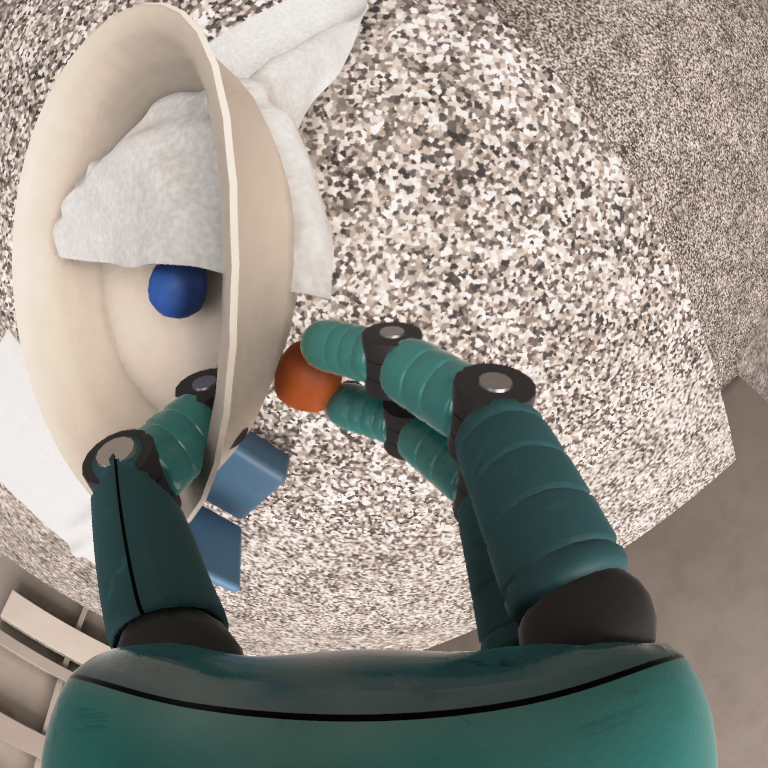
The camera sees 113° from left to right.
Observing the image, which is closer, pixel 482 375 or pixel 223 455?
pixel 482 375

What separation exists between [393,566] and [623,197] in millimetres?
543

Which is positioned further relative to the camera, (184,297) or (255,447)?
(255,447)

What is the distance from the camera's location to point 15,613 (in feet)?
2.067

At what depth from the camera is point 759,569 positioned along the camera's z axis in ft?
2.585

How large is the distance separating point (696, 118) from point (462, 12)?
3.877 ft

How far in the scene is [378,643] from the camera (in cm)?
71.2

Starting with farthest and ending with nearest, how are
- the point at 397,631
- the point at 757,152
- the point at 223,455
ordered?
the point at 757,152
the point at 397,631
the point at 223,455

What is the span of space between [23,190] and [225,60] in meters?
0.178

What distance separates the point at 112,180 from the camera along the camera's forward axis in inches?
4.61

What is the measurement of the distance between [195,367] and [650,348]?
1.385ft

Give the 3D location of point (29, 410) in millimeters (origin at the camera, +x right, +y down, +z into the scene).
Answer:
(-463, 35, 362)

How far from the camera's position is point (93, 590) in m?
0.623

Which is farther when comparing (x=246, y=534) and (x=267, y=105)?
(x=246, y=534)

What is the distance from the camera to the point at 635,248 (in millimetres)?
298

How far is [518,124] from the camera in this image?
0.802ft

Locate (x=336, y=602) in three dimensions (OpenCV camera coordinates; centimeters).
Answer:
(-8.1, 37.4, 59.4)

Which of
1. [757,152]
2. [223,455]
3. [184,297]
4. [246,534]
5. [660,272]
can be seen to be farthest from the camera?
[757,152]

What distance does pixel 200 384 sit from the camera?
0.101 m

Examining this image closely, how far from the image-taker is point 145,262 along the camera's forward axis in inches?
4.49

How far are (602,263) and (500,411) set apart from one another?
31.7 centimetres

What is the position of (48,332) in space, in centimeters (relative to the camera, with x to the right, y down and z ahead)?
(-18.8, -2.9, 16.1)

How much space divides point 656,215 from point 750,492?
3.520ft
